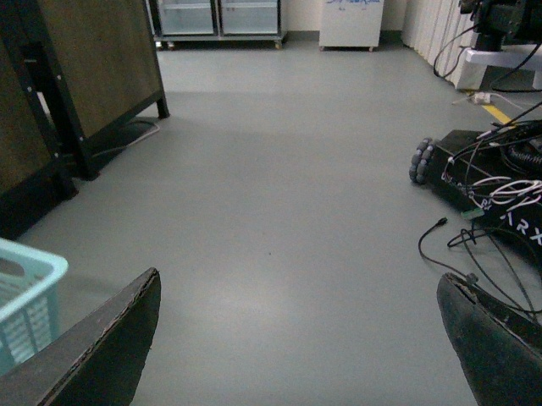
What distance separates the spot at pixel column 58, row 172 from the camera?
Answer:
107.4 centimetres
What's the range from the camera to the spot at pixel column 30, row 121?
Answer:
96.6 centimetres
The spot at pixel column 526, row 374 — depth?
Answer:
6.9 centimetres
how far behind the spot at pixel column 46, row 159, depth-wise, is the spot at pixel column 141, row 19?
Answer:
45.3 centimetres
Tell me if the spot at pixel column 437, row 255 is nearer to the camera than 200 centimetres. (Y/N)
Answer:
Y
Give me the depth of the spot at pixel column 498, row 264.
Answer:
80.9 centimetres
